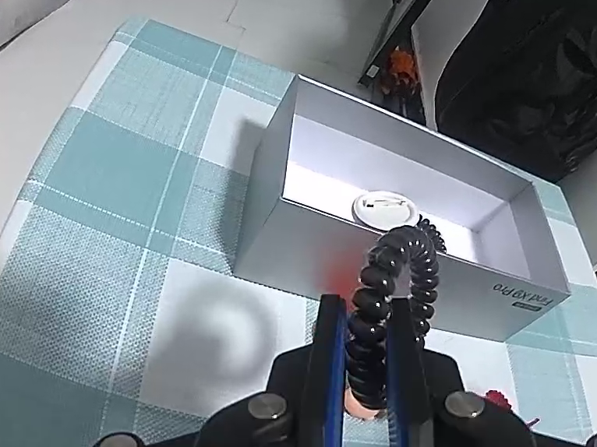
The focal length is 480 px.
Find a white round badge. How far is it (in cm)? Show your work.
Position in the image: (382, 207)
Opposite edges: (351, 211), (418, 211)
Apparent span = 418 − 351 = 67 px
Actual span ≈ 4.5 cm
Depth = focal length × actual span / apparent span = 480 × 4.5 / 67 = 32.2 cm
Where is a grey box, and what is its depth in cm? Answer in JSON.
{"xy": [277, 211], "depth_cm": 19.8}
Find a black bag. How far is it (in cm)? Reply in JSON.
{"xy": [581, 40], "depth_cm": 50.7}
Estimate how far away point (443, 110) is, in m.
0.72
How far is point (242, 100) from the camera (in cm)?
32.0
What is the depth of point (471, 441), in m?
0.07
